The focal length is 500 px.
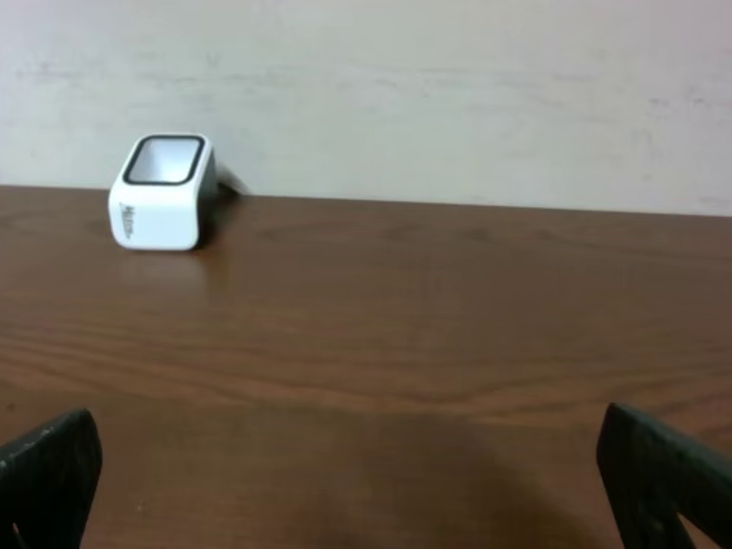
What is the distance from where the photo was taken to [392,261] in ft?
1.58

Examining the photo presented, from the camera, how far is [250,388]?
33.3 centimetres

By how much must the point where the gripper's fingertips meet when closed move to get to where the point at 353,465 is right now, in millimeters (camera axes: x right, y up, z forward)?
(-3, -75, 188)

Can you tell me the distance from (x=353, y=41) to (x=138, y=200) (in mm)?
273

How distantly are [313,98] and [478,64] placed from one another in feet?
0.59

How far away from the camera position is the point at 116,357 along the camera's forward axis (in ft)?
1.16

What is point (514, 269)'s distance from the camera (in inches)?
18.71

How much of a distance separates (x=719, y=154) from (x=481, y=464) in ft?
1.58

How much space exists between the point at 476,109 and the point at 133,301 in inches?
15.79

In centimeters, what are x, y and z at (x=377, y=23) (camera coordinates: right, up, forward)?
(1.1, 25.7, 50.6)

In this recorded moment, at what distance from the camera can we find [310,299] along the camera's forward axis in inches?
16.69

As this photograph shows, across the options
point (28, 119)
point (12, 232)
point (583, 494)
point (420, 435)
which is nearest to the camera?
point (583, 494)

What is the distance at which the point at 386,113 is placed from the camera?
55.3 cm

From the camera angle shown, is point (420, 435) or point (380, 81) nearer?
point (420, 435)

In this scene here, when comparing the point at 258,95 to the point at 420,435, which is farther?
the point at 258,95

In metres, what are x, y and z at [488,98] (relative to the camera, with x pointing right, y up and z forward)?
(0.132, 0.190, 0.539)

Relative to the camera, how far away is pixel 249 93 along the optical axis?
1.804ft

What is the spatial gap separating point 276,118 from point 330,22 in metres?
0.12

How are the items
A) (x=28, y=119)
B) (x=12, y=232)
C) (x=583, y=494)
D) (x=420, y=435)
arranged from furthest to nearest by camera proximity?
(x=28, y=119)
(x=12, y=232)
(x=420, y=435)
(x=583, y=494)

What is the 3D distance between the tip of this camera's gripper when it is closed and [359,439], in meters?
0.21

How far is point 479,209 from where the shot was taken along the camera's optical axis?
58.6 centimetres

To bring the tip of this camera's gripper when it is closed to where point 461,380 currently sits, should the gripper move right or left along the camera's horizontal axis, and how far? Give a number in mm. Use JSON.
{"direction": "right", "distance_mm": 70}

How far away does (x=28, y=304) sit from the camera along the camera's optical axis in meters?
0.41

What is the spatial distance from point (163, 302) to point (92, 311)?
57mm

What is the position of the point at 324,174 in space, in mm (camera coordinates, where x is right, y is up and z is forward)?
(-51, 120, 595)

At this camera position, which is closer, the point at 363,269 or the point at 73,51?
the point at 363,269

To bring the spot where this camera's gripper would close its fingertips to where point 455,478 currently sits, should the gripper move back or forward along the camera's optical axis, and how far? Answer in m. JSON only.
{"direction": "forward", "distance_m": 0.184}
